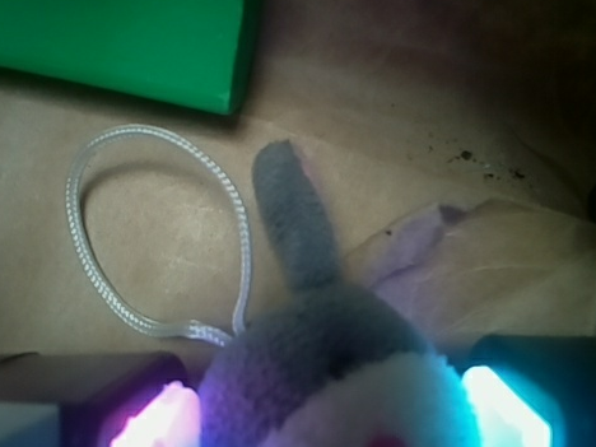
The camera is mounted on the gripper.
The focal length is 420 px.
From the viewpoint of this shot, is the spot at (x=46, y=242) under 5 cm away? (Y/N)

N.

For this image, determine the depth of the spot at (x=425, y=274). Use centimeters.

Around 8 cm.

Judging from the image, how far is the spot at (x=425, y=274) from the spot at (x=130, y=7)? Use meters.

Around 0.07 m.

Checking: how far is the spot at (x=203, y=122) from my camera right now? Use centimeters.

Around 8 cm.

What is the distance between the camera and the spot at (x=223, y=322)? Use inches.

Around 3 in.

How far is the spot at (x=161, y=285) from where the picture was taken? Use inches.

Around 3 in.

